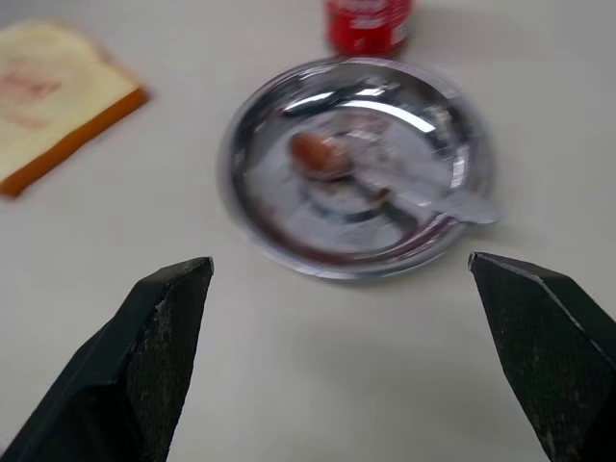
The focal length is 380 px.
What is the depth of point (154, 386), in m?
0.065
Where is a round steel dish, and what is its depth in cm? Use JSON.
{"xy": [325, 230], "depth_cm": 19.4}
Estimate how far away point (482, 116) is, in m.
0.219
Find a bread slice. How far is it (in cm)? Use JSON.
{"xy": [63, 91], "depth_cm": 25.4}
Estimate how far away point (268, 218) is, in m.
0.196
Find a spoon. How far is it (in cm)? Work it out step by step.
Pixel: (323, 159)
Endpoints: (289, 147), (497, 220)
Size in the image = √((497 - 289)² + (220 - 147)²) = 220 px
Actual size ≈ 11.4 cm
Depth = focal length × actual size / size in the image = 380 × 11.4 / 220 = 19.7 cm
